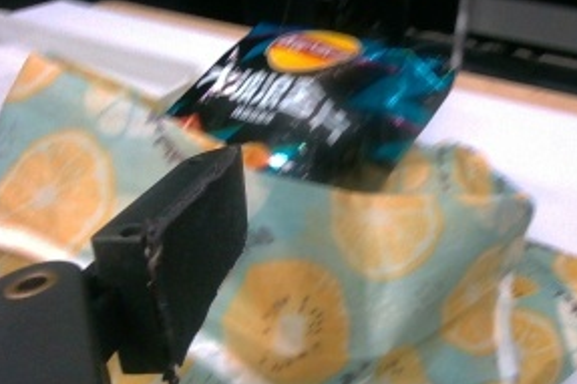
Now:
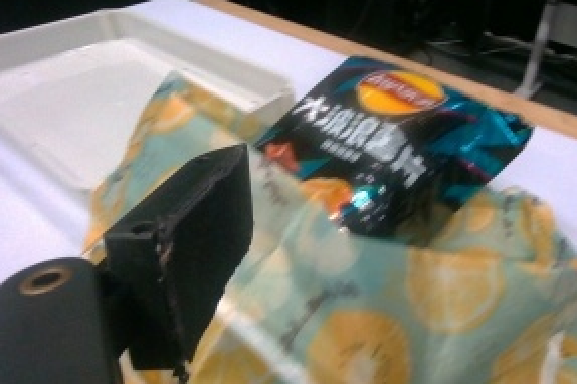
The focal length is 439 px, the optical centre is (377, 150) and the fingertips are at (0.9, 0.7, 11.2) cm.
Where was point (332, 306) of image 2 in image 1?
[247, 262]
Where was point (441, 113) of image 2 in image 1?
[359, 65]
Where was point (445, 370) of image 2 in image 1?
[388, 320]
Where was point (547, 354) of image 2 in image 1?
[499, 297]
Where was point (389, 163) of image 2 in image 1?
[307, 120]
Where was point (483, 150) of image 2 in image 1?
[409, 102]
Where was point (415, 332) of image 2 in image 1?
[349, 281]
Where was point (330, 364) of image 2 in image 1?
[253, 330]
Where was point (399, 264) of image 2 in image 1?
[321, 205]
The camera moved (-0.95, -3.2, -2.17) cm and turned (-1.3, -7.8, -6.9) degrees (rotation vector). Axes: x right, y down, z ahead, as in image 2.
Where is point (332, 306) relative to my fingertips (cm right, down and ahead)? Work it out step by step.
Same point in image 1: (247, 262)
Lens distortion: small
Without the rotation = (247, 262) rotated by (1.3, 7.8, 6.9) degrees = (299, 236)
Disparity in y = 236 − 306 = -70 px
Pixels from centre = 236 − 150 = 86 px
Depth = (focal length × move down − pixels from centre × move ahead) / disparity = (439 × (-3.2) − 86 × (-2.17)) / (-70) = (-1404.8 − (-186.62)) / (-70) = -1218.18 / (-70) = 17.4 cm
Right of the camera = (x − centre x) × depth / focal length = (332 − 377) × 17.4 / 439 = -1.8 cm
Down from the camera = (y − centre y) × depth / focal length = (306 − 150) × 17.4 / 439 = 6.2 cm
From the fingertips = (right, down, depth) − fingertips = (-1.8, 6.2, 17.4) − (0.9, 0.7, 11.2) = (-2.7, 5.5, 6.2) cm
If I closed now, would that point be between the fingertips? no
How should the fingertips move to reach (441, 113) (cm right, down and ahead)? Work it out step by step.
Same point in image 1: (359, 65)
Lens distortion: small
Without the rotation = (359, 65) rotated by (1.3, 7.8, 6.9) degrees = (430, 56)
Disparity in y = 56 − 113 = -57 px
Pixels from centre = 56 − 150 = -94 px
Depth = (focal length × move down − pixels from centre × move ahead) / disparity = (439 × (-3.2) − (-94) × (-2.17)) / (-57) = (-1404.8 − 203.98) / (-57) = -1608.78 / (-57) = 28.2 cm
Right of the camera = (x − centre x) × depth / focal length = (441 − 377) × 28.2 / 439 = 4.1 cm
Down from the camera = (y − centre y) × depth / focal length = (113 − 150) × 28.2 / 439 = -2.4 cm
From the fingertips = (right, down, depth) − fingertips = (4.1, -2.4, 28.2) − (0.9, 0.7, 11.2) = (3.2, -3.1, 17.0) cm
If I closed now, would that point be between the fingertips? no
